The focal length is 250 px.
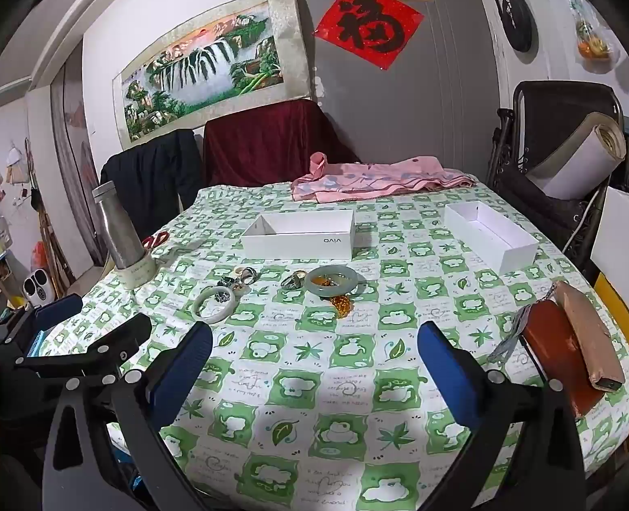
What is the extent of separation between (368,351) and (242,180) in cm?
80.0

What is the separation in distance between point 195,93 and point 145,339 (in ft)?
3.86

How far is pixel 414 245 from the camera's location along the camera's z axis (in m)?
0.39

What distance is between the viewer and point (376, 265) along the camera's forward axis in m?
0.36

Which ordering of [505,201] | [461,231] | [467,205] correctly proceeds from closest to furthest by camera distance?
1. [461,231]
2. [467,205]
3. [505,201]

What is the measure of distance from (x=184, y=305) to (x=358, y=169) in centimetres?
75.1

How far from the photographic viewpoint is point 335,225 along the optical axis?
46.6cm

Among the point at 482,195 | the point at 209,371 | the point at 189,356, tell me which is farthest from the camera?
the point at 482,195

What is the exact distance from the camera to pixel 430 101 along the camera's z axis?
75.7 centimetres

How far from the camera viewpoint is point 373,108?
832mm

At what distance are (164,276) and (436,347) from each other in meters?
0.46

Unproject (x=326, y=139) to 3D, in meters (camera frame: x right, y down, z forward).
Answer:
(0.043, -0.431, 0.859)

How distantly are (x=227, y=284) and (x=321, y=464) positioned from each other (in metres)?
0.29

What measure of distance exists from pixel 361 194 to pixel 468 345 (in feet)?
1.54

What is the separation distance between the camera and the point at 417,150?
34.44 inches

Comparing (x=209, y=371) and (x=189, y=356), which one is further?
(x=209, y=371)

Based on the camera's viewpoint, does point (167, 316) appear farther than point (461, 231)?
No

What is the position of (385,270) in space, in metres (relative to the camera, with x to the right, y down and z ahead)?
(0.101, 0.021, 0.348)

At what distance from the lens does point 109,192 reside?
1.112 ft

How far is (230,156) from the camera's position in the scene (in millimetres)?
831

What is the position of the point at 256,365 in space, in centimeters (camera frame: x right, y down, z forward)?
(-6.0, 11.4, 23.5)

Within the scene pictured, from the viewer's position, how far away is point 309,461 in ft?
0.48
